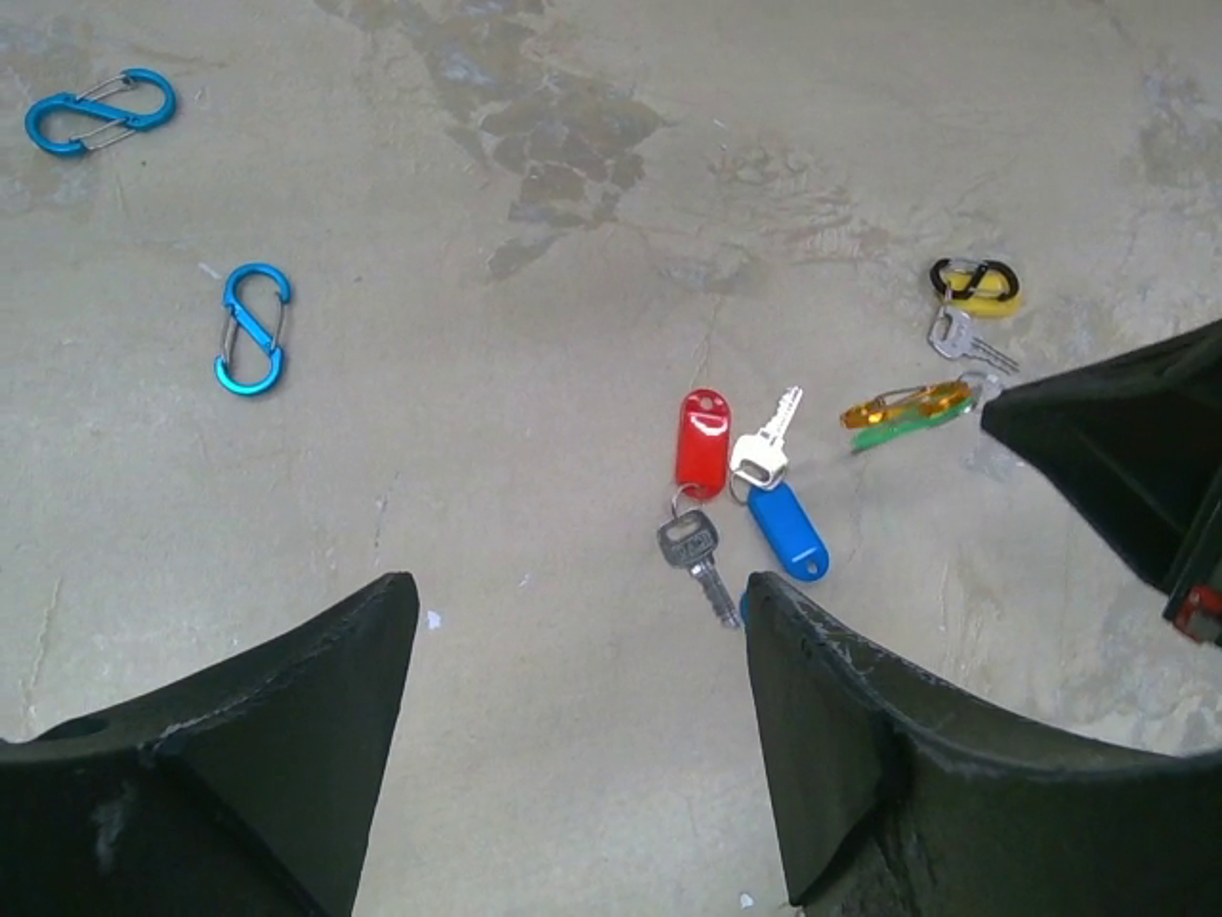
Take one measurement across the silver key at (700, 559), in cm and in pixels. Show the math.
Physical span ~ 4.9 cm
Endpoints: (673, 518), (738, 615)
Span in pixels = sqrt((738 - 673)**2 + (615 - 518)**2) = 117 px
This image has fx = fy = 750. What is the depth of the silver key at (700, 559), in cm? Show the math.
Depth = focal length * physical span / span in pixels = 750 * 4.9 / 117 = 31.4 cm
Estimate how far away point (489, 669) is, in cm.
28.0
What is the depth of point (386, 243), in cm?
30.1
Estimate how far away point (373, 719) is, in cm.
12.0
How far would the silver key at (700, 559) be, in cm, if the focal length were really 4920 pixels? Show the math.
Depth = focal length * physical span / span in pixels = 4920 * 4.9 / 117 = 206.1 cm
